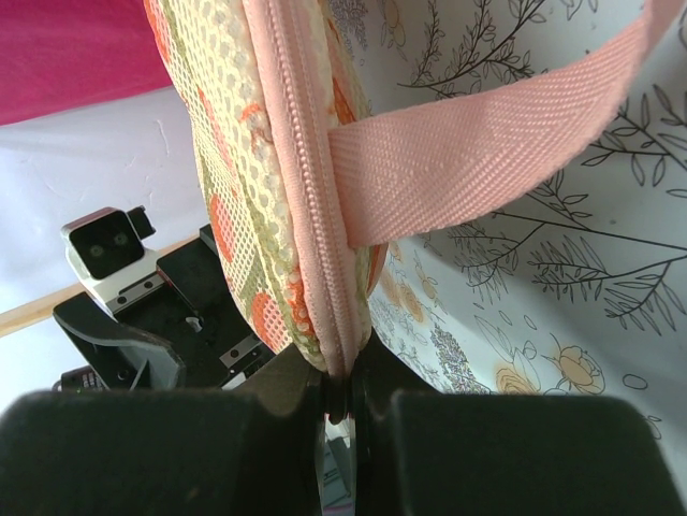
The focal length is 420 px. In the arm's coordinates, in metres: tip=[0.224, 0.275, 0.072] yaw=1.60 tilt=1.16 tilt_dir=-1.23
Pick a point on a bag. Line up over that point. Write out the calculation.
Bag: pixel (296, 161)
Spot straight below the gripper: (481, 255)
Offset right in the picture ≈ -0.006 m
Offset up in the picture ≈ 0.084 m
Picture right, in the arm's axes = (cos(yaw), sin(yaw)) = (cos(1.60), sin(1.60)) = (-0.029, 1.000)
Picture up, in the arm's axes = (-sin(yaw), cos(yaw)) = (-1.000, -0.029)
Move = offset right * picture right + offset up * picture up = -0.006 * (-0.029, 1.000) + 0.084 * (-1.000, -0.029) = (-0.084, -0.008) m
New position = tip + move = (0.224, 0.275) + (-0.084, -0.008) = (0.140, 0.267) m
Length of the move = sqrt((-0.084)^2 + (-0.008)^2) = 0.084 m
Already lined up (within 0.02 m)? 0.084 >= 0.02, so no
